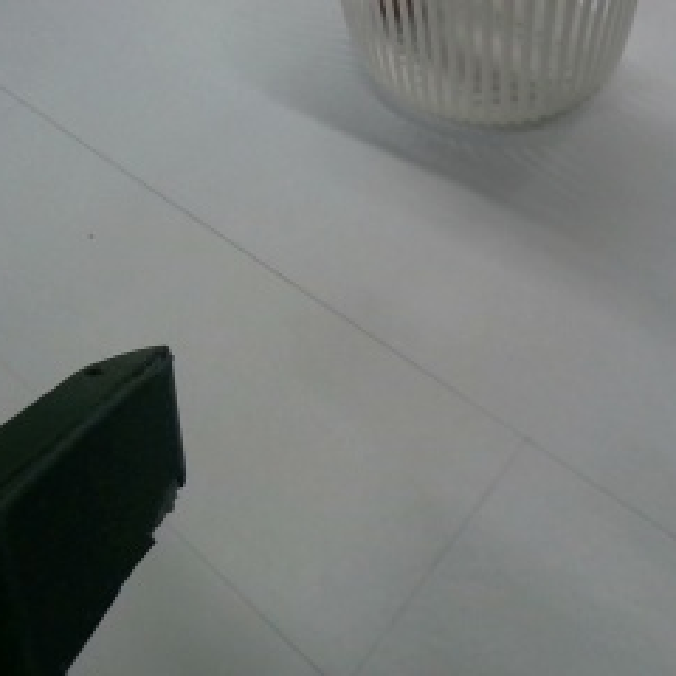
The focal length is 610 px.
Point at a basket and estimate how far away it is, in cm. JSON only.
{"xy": [491, 49], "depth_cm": 22.6}
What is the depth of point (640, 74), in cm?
27.0
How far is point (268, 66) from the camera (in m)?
0.300
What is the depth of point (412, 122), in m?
0.271
